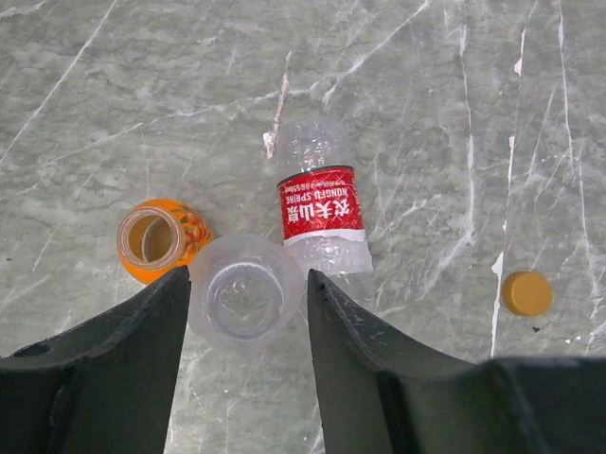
Point [294, 69] lies at roughly 382 mm from the camera.
Looking through the camera, point [43, 363] is about 58 mm away.
The camera sees point [300, 54] at a depth of 385 mm.
